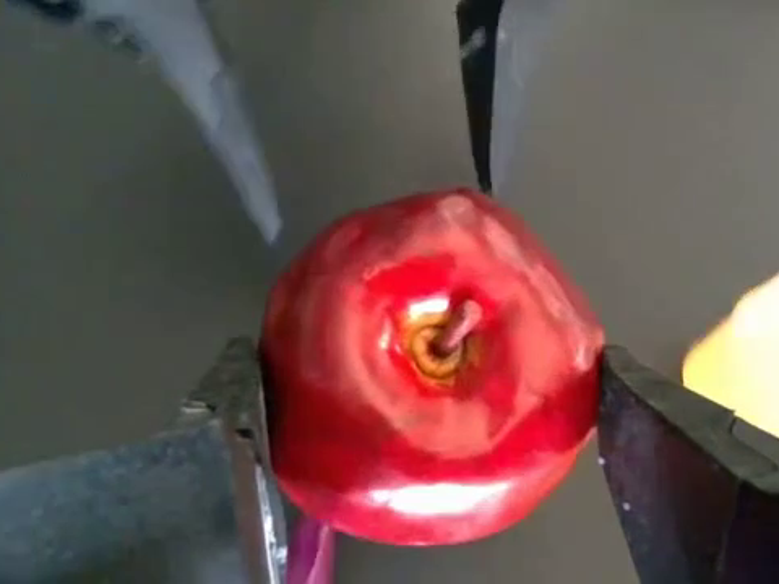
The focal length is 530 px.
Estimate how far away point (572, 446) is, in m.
0.10
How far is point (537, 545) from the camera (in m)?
0.19
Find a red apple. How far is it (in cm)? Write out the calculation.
Position in the image: (432, 334)
Edges: (417, 196), (453, 542)
Size in pixels = √((453 - 417)² + (542 - 196)²) = 348 px
Real size ≈ 6.7 cm
Depth = focal length · real size / size in pixels = 530 · 6.7 / 348 = 10.2 cm
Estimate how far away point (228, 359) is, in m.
0.10
